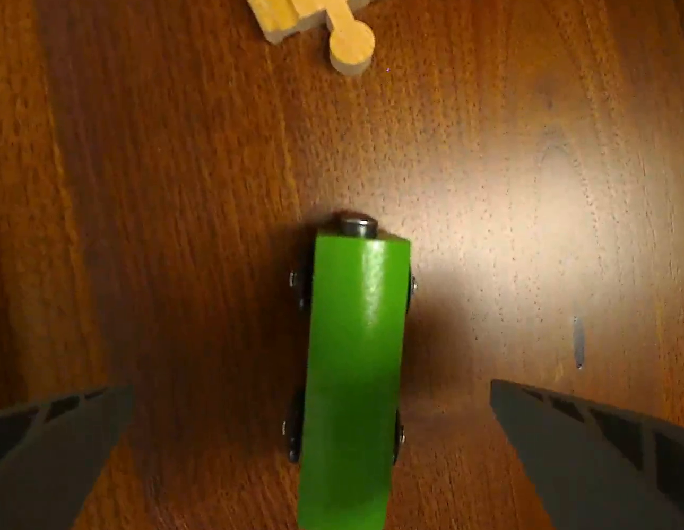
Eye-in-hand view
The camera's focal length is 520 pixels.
Measured from the camera, the green train at x=351, y=389 is 11.8 centimeters away.
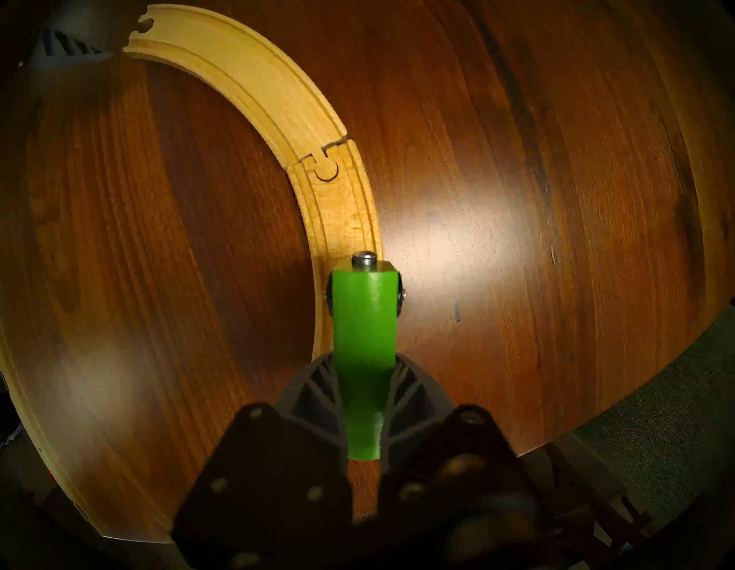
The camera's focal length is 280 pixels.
Measured from the camera, the green train at x=364, y=318 is 9.7 centimeters away.
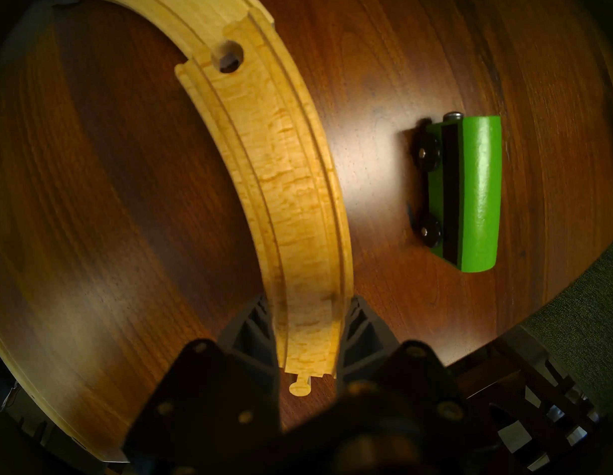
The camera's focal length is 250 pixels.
Measured from the camera, the train at x=466, y=192 is 10.0 centimeters away.
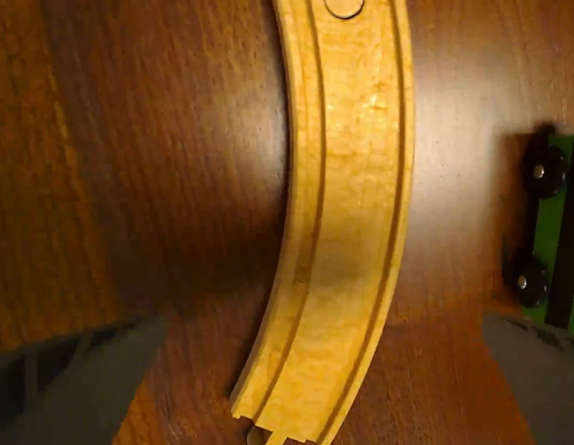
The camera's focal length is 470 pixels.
Measured from the camera, point x=217, y=39 is 14.1 centimeters away.
